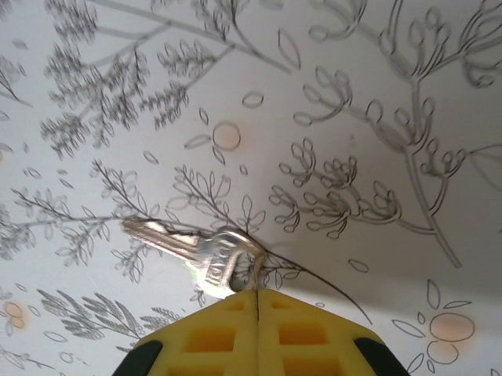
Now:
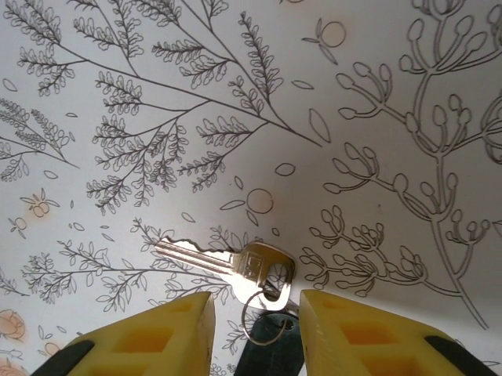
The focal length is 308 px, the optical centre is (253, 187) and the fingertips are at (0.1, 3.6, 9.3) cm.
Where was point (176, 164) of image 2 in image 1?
[136, 98]
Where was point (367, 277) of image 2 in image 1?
[339, 217]
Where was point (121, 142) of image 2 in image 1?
[76, 74]
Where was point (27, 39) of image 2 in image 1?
out of view
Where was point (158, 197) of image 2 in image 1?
[118, 136]
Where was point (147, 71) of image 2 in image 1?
out of view
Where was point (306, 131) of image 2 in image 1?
[274, 57]
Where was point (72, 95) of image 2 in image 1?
[20, 21]
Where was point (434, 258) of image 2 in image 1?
[409, 194]
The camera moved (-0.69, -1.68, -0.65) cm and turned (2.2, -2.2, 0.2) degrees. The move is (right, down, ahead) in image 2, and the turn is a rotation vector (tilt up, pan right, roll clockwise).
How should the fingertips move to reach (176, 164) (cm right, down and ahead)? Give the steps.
Same point in image 1: (136, 98)
Lens distortion: small
Corrected for the turn = (136, 98) rotated by (-2.2, 2.2, -0.2) degrees = (150, 112)
Disparity in y = 112 - 164 = -52 px
Pixels from centre = 112 - 187 = -75 px
Depth = (focal length * move down - pixels from centre * move ahead) / disparity = (308 * (-1.68) - (-75) * (-0.65)) / (-52) = (-517.44 - 48.75) / (-52) = -566.19 / (-52) = 10.9 cm
Right of the camera = (x - centre x) * depth / focal length = (176 - 253) * 10.9 / 308 = -2.7 cm
Down from the camera = (y - centre y) * depth / focal length = (164 - 187) * 10.9 / 308 = -0.8 cm
From the fingertips = (right, down, depth) - fingertips = (-2.7, -0.8, 10.9) - (0.1, 3.6, 9.3) = (-2.8, -4.4, 1.6) cm
Would the fingertips close on that exact spot? no
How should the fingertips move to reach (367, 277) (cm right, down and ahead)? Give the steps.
Same point in image 1: (339, 217)
Lens distortion: small
Corrected for the turn = (339, 217) rotated by (-2.2, 2.2, -0.2) degrees = (352, 229)
Disparity in y = 229 - 277 = -48 px
Pixels from centre = 229 - 187 = 42 px
Depth = (focal length * move down - pixels from centre * move ahead) / disparity = (308 * (-1.68) - 42 * (-0.65)) / (-48) = (-517.44 - (-27.3)) / (-48) = -490.14 / (-48) = 10.2 cm
Right of the camera = (x - centre x) * depth / focal length = (367 - 253) * 10.2 / 308 = 3.8 cm
Down from the camera = (y - centre y) * depth / focal length = (277 - 187) * 10.2 / 308 = 3.0 cm
From the fingertips = (right, down, depth) - fingertips = (3.8, 3.0, 10.2) - (0.1, 3.6, 9.3) = (3.7, -0.6, 0.9) cm
Would the fingertips close on that exact spot? maybe
